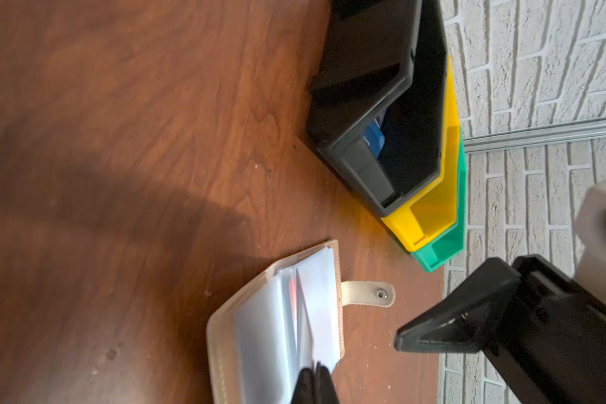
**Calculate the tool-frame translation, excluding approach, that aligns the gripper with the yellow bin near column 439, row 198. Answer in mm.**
The gripper should go 171 mm right and 49 mm down.

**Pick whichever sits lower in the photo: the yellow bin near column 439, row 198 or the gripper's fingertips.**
In the photo, the gripper's fingertips appear lower than the yellow bin near column 439, row 198.

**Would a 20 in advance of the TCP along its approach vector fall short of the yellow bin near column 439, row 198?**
no

